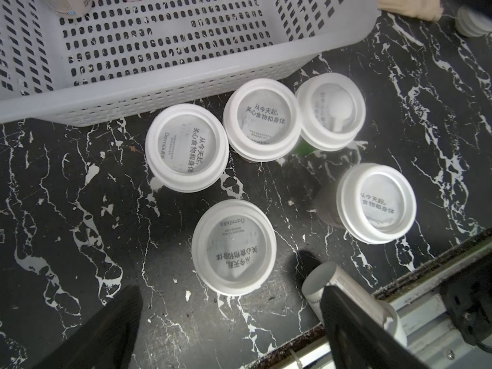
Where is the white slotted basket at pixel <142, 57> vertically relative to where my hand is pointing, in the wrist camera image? 10.0 cm up.
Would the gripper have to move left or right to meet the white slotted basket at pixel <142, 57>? Left.
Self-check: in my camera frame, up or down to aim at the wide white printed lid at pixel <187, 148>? Up.
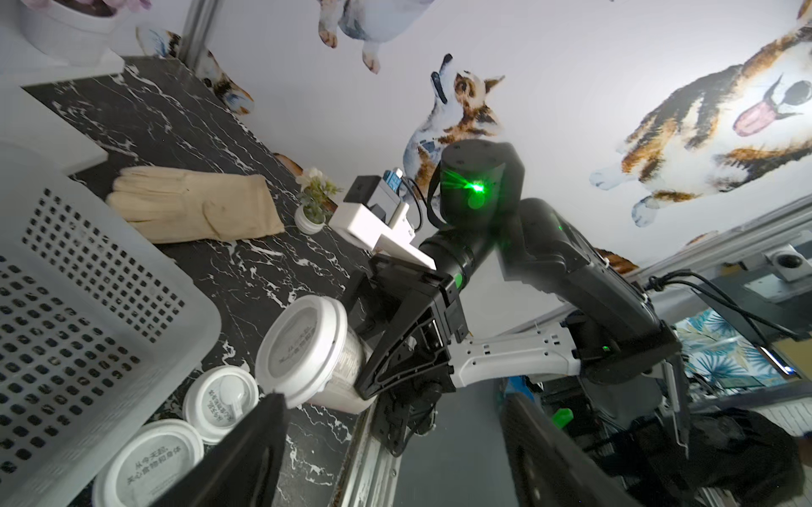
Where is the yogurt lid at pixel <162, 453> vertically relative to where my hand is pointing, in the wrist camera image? 18.0 cm down.
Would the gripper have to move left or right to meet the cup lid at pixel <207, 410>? Left.
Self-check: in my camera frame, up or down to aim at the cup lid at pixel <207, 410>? Down.
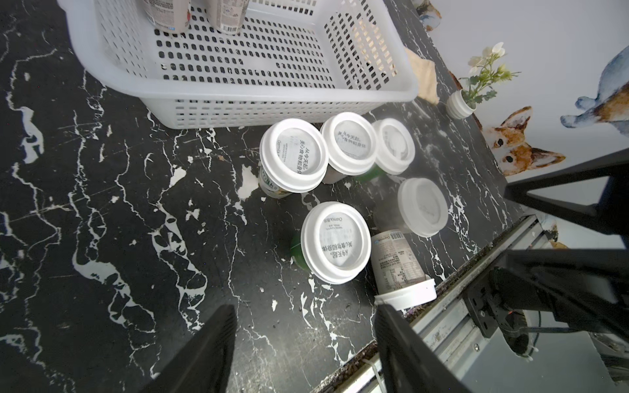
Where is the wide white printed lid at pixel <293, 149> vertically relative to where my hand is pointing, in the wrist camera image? 2.3 cm up.
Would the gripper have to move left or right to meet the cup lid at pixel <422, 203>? Right.
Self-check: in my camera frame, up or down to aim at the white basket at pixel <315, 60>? Up.
